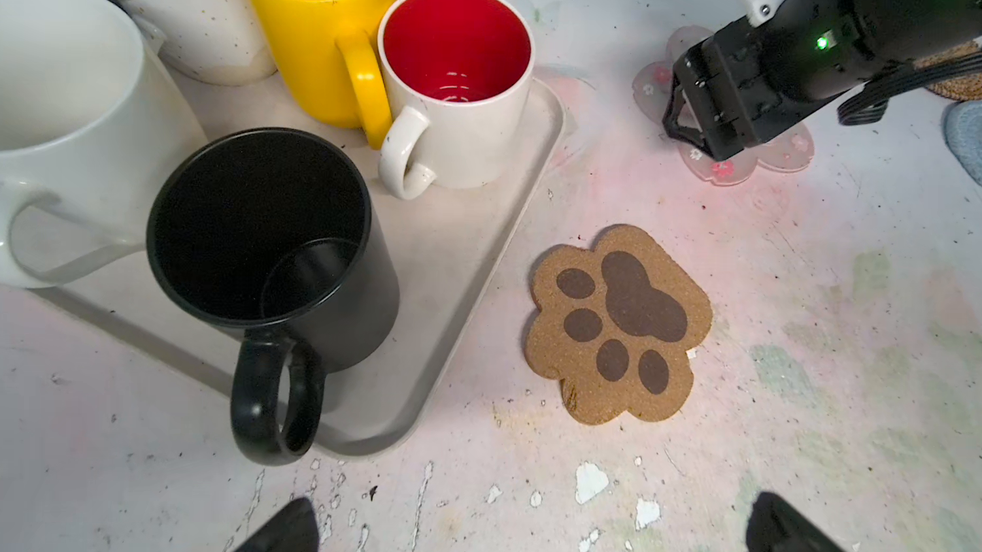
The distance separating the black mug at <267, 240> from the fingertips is twenty-one centimetres.
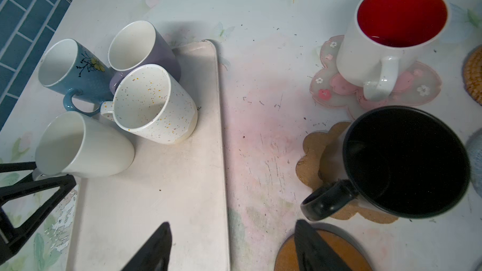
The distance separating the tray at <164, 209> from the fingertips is twenty-three centimetres.
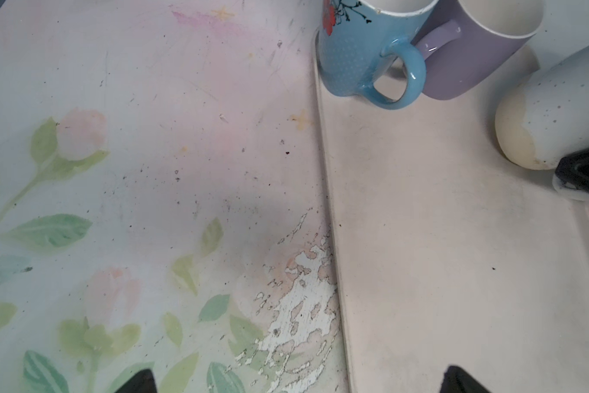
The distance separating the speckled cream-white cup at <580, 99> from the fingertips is twenty-nine centimetres.
